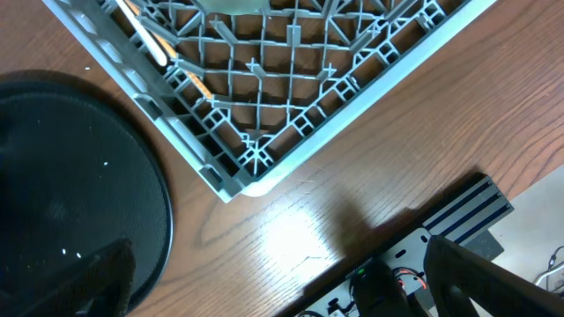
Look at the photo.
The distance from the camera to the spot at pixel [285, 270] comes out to 41.0 centimetres.
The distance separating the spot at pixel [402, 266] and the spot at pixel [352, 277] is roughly 6.7 centimetres.
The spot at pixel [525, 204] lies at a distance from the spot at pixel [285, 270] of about 62.5 centimetres.
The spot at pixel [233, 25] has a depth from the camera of 35.2 centimetres.
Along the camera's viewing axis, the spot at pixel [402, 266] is 36.1 centimetres out.
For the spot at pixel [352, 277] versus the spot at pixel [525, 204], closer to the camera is the spot at pixel [352, 277].
